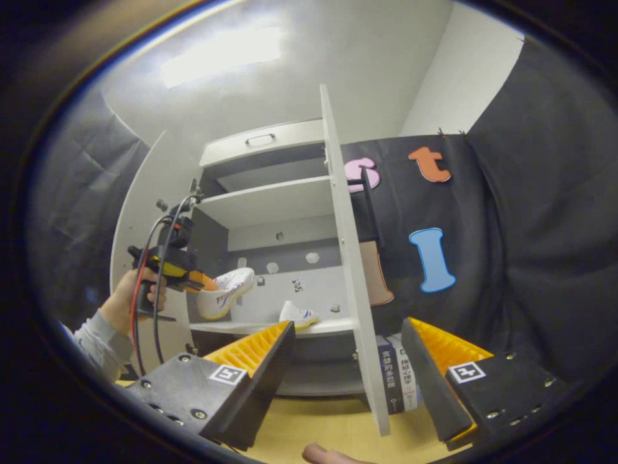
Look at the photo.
1. What's the 3D distance the point at (237, 309) to the point at (248, 122)?
201.3 cm
2. Give the depth of the point at (248, 122) relative to the camera.
184.6 cm
3. Depth to the point at (322, 319), please.
69.7 cm
4. What's the camera depth reading for the point at (340, 176)?
26.2 cm
